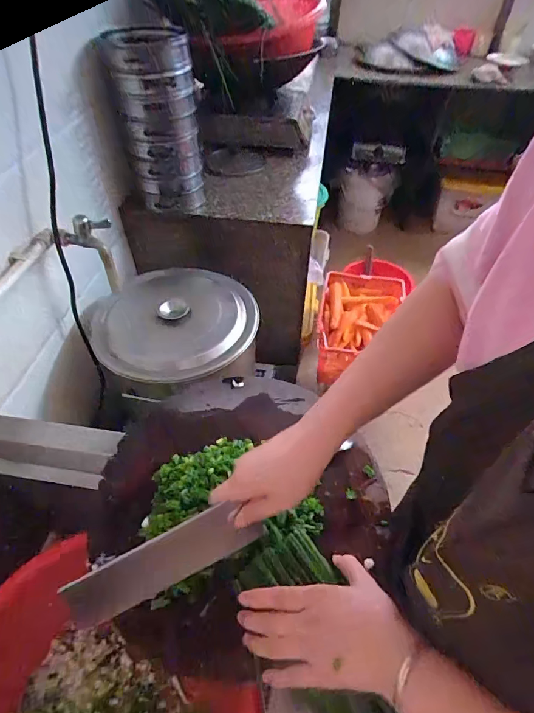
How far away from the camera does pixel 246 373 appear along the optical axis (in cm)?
119.6

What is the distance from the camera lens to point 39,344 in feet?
2.58

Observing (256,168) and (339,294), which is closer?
(256,168)

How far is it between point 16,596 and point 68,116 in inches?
33.93

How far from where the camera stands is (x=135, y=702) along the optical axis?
0.57 m

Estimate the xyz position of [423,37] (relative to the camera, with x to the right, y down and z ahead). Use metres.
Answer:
(0.709, -1.441, 1.799)

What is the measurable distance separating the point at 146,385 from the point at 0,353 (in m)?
0.28

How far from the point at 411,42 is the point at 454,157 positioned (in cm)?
52.7

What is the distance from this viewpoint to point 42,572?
1.882 feet

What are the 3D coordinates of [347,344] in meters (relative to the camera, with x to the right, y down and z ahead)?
(0.241, -0.035, 1.199)

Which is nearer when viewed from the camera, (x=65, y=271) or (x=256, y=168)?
(x=65, y=271)

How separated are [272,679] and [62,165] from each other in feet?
3.10

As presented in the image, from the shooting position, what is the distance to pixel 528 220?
245 mm

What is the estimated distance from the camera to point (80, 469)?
1.884ft

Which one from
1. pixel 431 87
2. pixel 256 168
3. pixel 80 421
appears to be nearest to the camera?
pixel 80 421

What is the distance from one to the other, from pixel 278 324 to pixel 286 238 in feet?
1.12

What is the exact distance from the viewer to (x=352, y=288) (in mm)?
1329

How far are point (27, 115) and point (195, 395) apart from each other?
1.892 feet

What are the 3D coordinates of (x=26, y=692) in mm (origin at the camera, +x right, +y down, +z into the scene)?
(-341, 475, 565)

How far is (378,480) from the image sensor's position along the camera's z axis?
492 mm

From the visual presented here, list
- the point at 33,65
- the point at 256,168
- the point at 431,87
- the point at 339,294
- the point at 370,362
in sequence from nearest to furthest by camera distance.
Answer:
the point at 370,362 → the point at 33,65 → the point at 256,168 → the point at 339,294 → the point at 431,87

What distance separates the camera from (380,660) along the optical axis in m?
0.33

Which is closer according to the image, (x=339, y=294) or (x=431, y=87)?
(x=339, y=294)
